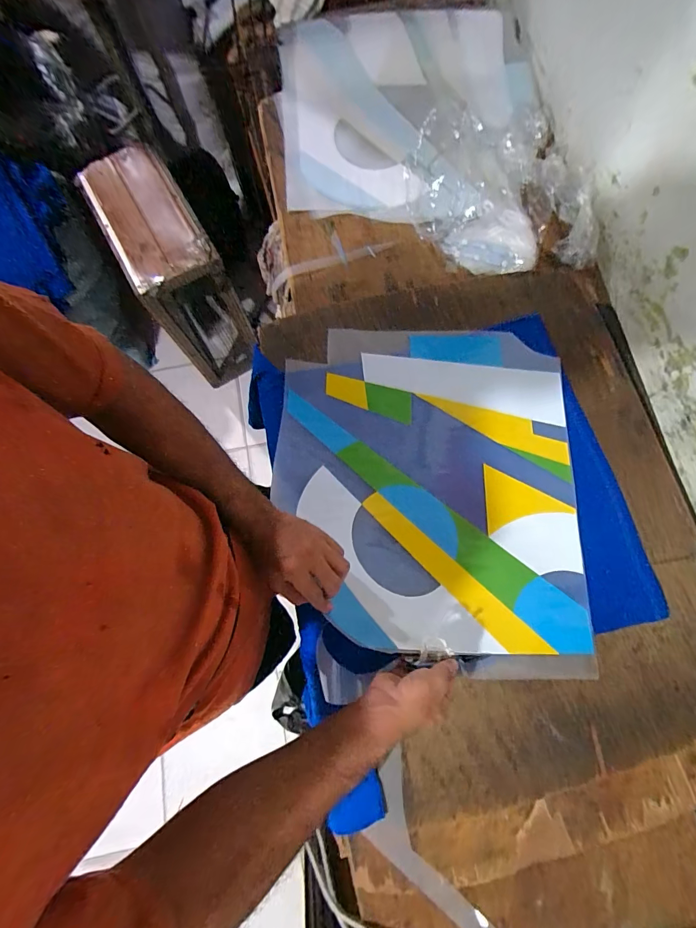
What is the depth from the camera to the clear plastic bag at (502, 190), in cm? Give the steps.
Opposite edges: (414, 223), (597, 223)
Physical size across the view: about 33.9 cm
Apparent size = 597 - 414 = 183 px
Focal length: about 380 px
Depth = focal length * physical size / apparent size = 380 * 33.9 / 183 = 70.4 cm
